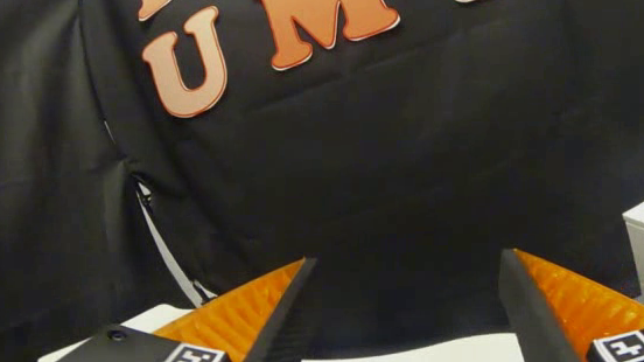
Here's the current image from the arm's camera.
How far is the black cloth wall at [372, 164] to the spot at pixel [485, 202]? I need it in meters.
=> 0.315 m
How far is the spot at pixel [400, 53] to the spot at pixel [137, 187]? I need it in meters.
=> 0.999 m
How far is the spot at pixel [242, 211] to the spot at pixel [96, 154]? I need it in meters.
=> 0.547 m
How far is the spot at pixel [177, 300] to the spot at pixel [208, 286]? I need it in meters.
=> 0.139 m
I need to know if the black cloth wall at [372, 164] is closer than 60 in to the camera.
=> Yes
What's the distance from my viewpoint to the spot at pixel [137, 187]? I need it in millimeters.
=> 1233 mm
